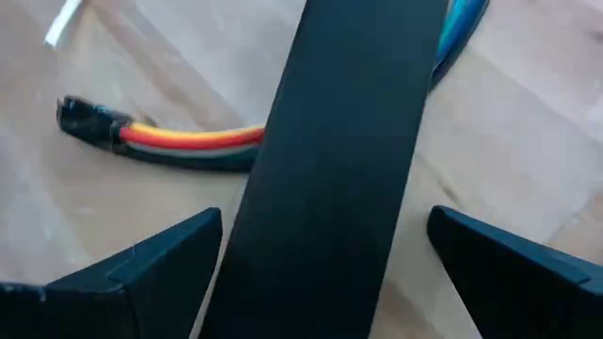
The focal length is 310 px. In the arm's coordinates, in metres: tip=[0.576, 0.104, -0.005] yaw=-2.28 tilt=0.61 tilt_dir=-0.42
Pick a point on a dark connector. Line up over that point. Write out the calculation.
Dark connector: pixel (85, 119)
Going straight down, the gripper lands at: (331, 222)
Error right in the picture ≈ -0.105 m
Error up in the picture ≈ 0.044 m
Picture right, in the arm's axes = (cos(yaw), sin(yaw)) = (cos(-2.28), sin(-2.28)) = (-0.651, -0.759)
Picture up, in the arm's axes = (-sin(yaw), cos(yaw)) = (0.759, -0.651)
Move = error right × picture right + error up × picture up = -0.105 × (-0.651, -0.759) + 0.044 × (0.759, -0.651) = (0.102, 0.051) m
Goal = tip + move = (0.576, 0.104) + (0.102, 0.051) = (0.678, 0.155) m
Distance to move = √(0.102² + 0.051²) = 0.114 m
Lined up already (within 0.02 m)? 0.114 ≥ 0.02, so no
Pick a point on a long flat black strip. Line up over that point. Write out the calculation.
Long flat black strip: pixel (340, 161)
Going straight down, the gripper lands at: (331, 222)
Error right in the picture ≈ 0.005 m
Error up in the picture ≈ 0.019 m
Picture right, in the arm's axes = (cos(yaw), sin(yaw)) = (cos(-2.28), sin(-2.28)) = (-0.651, -0.759)
Picture up, in the arm's axes = (-sin(yaw), cos(yaw)) = (0.759, -0.651)
Move = error right × picture right + error up × picture up = 0.005 × (-0.651, -0.759) + 0.019 × (0.759, -0.651) = (0.011, -0.016) m
Goal = tip + move = (0.576, 0.104) + (0.011, -0.016) = (0.587, 0.088) m
Distance to move = √(0.011² + (-0.016)²) = 0.019 m
Lined up already (within 0.02 m)? 0.019 < 0.02, so yes
